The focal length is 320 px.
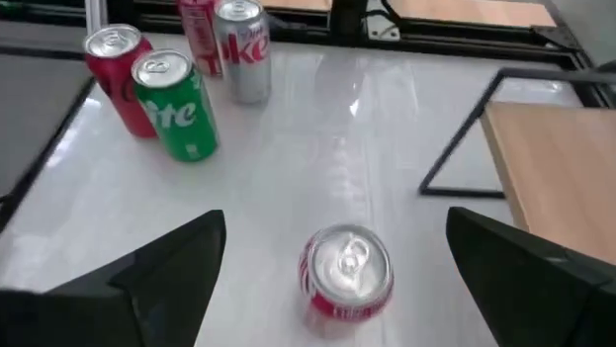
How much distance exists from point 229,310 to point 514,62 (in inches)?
23.10

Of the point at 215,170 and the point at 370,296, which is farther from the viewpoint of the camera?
the point at 215,170

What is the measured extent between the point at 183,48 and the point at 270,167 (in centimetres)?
28.2

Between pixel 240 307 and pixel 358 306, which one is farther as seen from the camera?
pixel 240 307

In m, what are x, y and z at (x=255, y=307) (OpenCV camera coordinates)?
(-0.050, 0.130, 0.308)

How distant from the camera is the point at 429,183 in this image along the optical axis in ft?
1.22

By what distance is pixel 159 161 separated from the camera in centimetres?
39.6

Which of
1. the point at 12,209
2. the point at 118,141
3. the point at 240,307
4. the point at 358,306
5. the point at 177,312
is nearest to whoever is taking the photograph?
the point at 177,312

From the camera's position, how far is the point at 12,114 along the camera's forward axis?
426 millimetres

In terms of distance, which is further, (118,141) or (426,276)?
(118,141)

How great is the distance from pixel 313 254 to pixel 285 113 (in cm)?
27.4

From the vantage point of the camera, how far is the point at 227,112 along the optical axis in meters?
0.45

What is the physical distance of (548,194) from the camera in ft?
0.72

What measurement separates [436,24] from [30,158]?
25.69 inches

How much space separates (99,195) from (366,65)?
0.42m

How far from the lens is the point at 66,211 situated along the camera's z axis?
13.88 inches

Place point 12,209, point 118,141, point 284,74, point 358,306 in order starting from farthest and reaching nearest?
point 284,74 → point 118,141 → point 12,209 → point 358,306

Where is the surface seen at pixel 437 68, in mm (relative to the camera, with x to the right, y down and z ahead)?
(214, -173, 526)

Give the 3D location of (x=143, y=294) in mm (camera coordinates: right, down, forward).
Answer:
(-32, 24, 62)

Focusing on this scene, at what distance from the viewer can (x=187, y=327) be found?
0.262ft

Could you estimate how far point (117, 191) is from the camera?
14.57 inches

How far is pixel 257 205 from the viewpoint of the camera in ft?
1.21

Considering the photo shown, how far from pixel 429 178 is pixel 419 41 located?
0.30m
